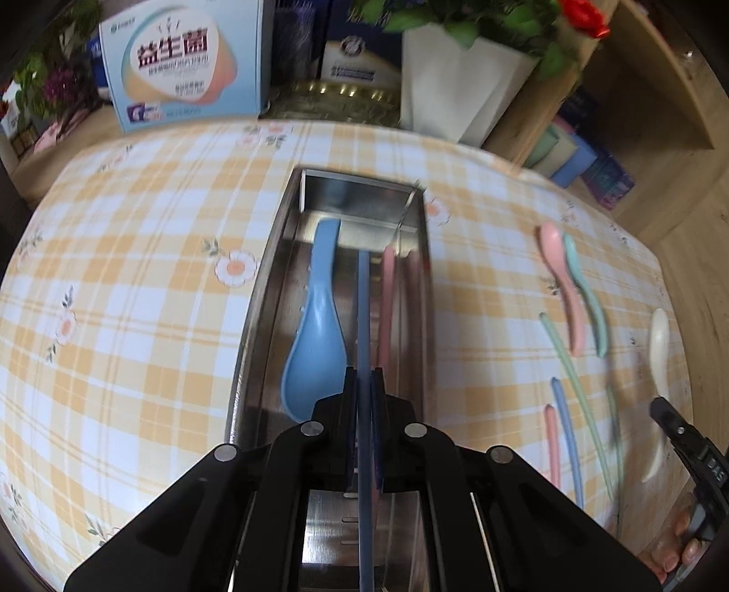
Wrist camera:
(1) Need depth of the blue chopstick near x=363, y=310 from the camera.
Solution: Around 14.9 cm.
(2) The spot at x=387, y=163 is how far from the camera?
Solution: Around 26.7 cm.
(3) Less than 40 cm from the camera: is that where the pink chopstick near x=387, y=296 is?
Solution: Yes.
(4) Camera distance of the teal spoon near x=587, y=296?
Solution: Around 23.8 cm.
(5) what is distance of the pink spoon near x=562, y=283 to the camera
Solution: Around 23.2 cm.
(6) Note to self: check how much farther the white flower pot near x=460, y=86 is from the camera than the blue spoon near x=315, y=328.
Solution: Around 6.8 cm.
